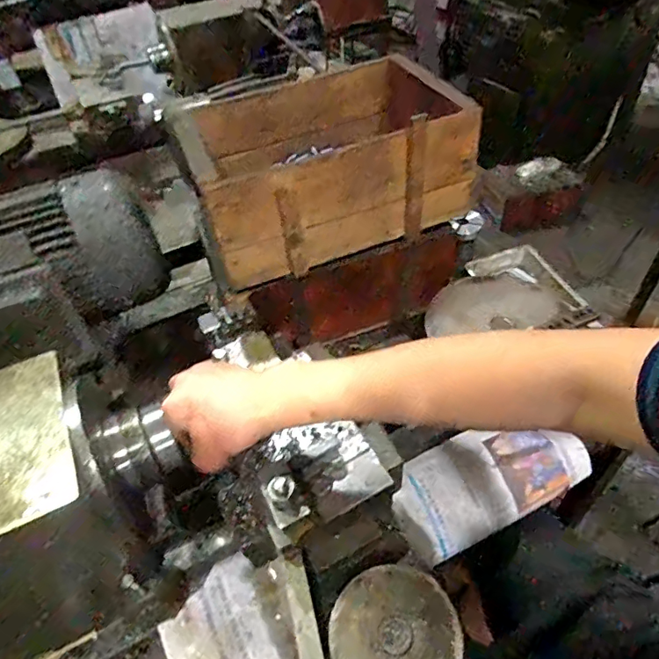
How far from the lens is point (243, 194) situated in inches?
22.52

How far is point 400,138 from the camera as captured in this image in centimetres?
60.0

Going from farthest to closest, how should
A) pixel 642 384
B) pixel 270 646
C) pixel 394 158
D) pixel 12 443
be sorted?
pixel 394 158 > pixel 270 646 > pixel 12 443 > pixel 642 384

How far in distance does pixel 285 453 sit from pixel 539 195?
2.012ft

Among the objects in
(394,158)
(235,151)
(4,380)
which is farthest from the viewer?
(235,151)

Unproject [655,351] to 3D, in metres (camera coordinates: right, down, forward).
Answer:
(0.178, 0.012, 0.271)

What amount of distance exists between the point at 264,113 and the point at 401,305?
0.360 metres

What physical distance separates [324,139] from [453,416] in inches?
23.53

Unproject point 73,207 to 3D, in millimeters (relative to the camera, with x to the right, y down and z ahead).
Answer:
(-325, -154, 627)

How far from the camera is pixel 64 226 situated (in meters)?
0.619

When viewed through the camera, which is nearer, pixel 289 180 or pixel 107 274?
pixel 289 180

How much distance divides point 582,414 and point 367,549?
238mm

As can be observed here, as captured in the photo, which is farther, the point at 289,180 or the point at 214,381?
the point at 289,180

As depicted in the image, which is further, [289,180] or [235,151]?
[235,151]

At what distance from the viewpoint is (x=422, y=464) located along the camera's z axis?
0.605 meters

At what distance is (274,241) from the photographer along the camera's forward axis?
0.619 meters

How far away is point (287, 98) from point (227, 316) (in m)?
0.365

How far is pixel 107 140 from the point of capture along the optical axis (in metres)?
1.139

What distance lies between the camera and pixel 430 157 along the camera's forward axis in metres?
0.631

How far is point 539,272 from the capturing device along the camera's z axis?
2.788ft

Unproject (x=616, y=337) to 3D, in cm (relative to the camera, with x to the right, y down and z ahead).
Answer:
(16.8, 0.5, 29.0)

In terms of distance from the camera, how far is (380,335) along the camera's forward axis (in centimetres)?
79.8

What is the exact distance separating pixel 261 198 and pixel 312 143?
10.44 inches
